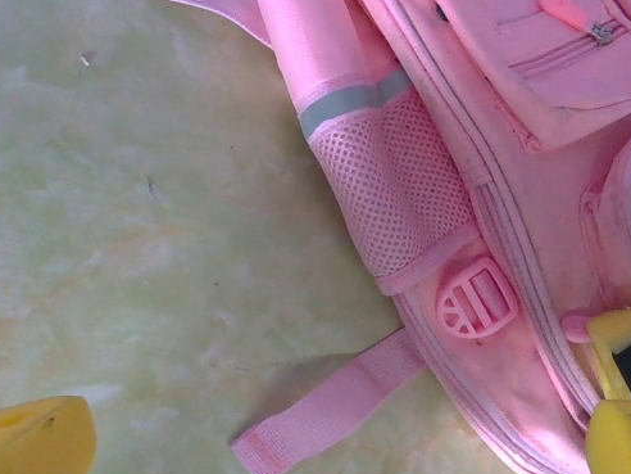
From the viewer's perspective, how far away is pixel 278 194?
25.5cm

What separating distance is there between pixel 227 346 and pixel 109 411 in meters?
0.054

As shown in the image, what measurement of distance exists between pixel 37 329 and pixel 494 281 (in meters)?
0.188

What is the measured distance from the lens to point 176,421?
21.2 cm

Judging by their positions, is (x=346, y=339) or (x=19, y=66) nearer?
(x=19, y=66)

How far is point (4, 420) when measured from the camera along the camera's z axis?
82 millimetres

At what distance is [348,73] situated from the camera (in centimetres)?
22.0

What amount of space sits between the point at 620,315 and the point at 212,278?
0.179 metres

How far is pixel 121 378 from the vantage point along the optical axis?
205 mm

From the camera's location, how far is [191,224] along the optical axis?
230mm

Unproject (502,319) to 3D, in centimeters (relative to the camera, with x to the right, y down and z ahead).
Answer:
(8.3, 3.7, 22.1)

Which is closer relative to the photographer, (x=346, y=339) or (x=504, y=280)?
(x=504, y=280)

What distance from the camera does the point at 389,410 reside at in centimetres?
26.4

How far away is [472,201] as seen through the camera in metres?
0.219

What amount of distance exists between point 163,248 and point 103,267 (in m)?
0.026

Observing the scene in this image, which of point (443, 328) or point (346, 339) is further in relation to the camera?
point (346, 339)

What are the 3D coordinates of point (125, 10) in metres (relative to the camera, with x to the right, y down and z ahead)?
(-0.087, -0.104, 0.233)

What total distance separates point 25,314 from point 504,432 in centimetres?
21.1

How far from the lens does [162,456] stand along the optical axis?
20.7 centimetres

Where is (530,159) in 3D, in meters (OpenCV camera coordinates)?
(0.095, -0.034, 0.218)

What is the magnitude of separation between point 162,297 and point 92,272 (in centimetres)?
2.9
